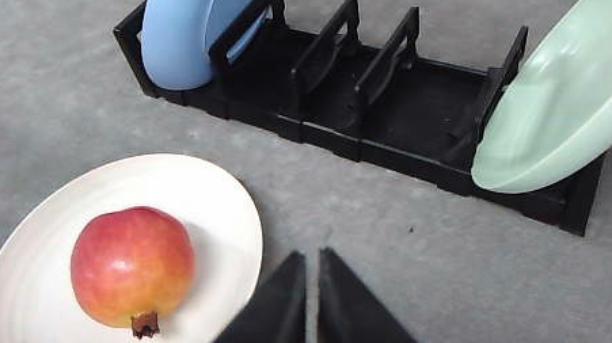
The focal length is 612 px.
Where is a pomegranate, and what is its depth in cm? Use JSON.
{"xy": [135, 267], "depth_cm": 38.2}
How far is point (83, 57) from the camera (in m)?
0.654
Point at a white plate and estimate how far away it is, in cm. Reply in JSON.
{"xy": [33, 331], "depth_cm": 42.2}
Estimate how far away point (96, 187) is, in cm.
49.6
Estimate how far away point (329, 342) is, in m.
0.095
